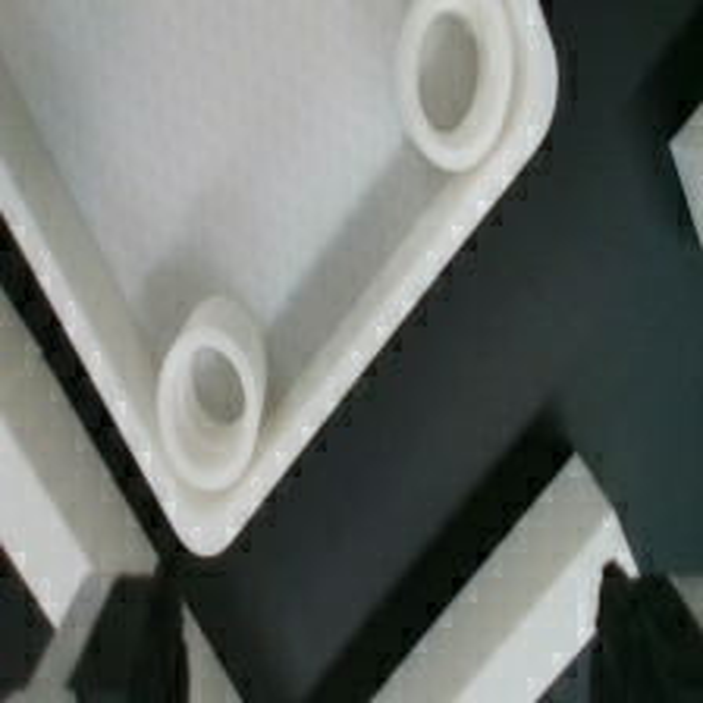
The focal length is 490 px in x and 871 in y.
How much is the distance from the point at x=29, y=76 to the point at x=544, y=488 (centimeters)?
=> around 21.5 cm
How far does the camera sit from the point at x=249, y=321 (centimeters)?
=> around 18.5 cm
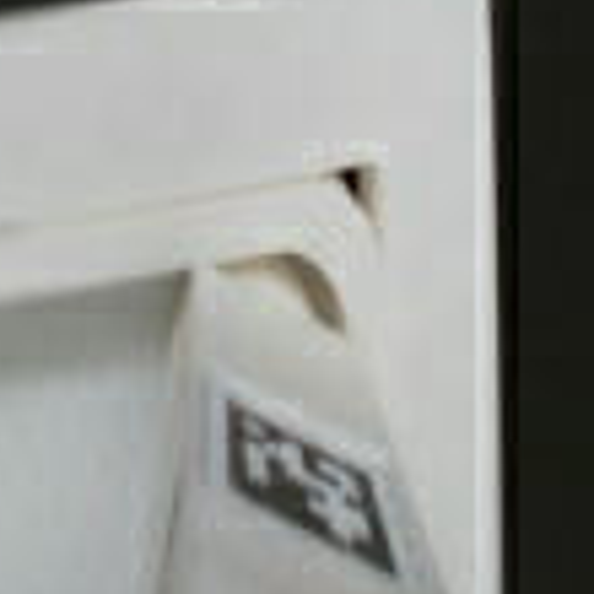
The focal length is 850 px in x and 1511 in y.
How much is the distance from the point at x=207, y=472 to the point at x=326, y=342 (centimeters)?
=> around 5.5 cm
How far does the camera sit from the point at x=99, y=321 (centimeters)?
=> around 17.6 cm
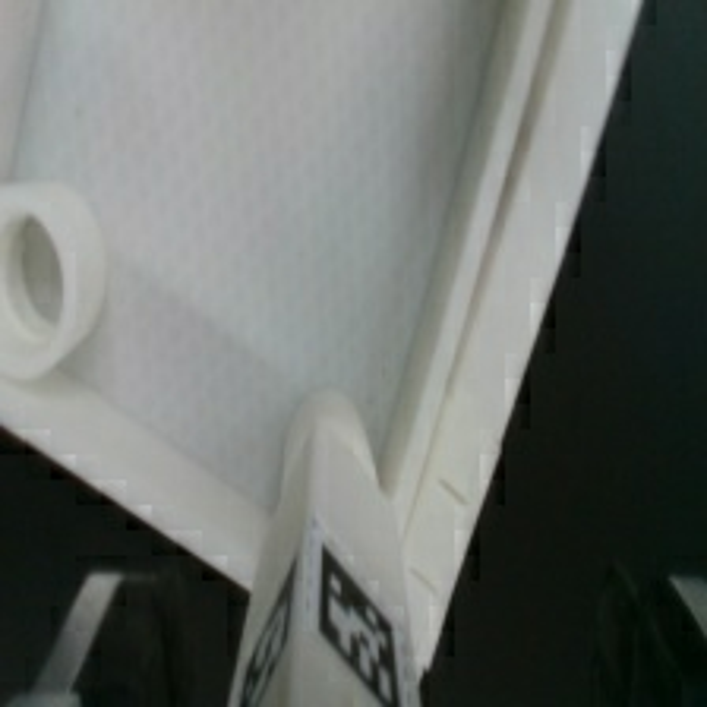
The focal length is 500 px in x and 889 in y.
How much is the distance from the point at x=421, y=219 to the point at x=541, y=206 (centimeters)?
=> around 4.2 cm
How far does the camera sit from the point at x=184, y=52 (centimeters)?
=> around 16.7 cm
